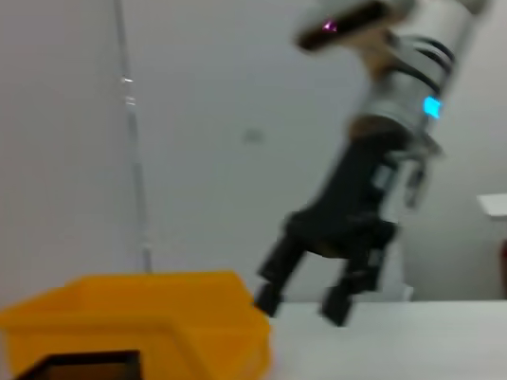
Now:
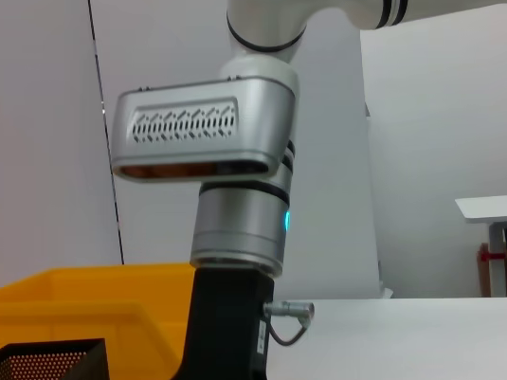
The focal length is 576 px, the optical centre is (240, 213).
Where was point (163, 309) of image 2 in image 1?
[191, 316]
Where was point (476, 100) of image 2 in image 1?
[497, 96]
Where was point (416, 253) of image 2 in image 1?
[438, 251]
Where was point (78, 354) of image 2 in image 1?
[116, 366]
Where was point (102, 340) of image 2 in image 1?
[138, 351]
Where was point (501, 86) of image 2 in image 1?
out of view
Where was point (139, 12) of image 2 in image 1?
[161, 22]
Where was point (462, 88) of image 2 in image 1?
[483, 84]
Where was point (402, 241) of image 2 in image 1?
[423, 238]
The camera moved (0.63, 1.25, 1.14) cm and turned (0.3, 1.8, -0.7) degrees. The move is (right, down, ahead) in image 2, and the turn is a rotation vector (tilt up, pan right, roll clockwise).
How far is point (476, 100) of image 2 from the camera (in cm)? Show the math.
In image 1: (497, 96)
Lens distortion: small
Without the rotation = (497, 96) rotated by (-0.3, -1.8, 0.7) degrees = (477, 104)
Parallax in y = 104 − 100 = 4 px, too small to triangulate
Estimated depth ≈ 225.2 cm
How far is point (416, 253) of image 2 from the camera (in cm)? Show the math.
In image 1: (438, 251)
Lens distortion: small
Without the rotation = (438, 251) rotated by (-0.3, -1.8, 0.7) degrees = (418, 256)
Parallax in y = 256 − 253 = 3 px, too small to triangulate
Estimated depth ≈ 240.1 cm
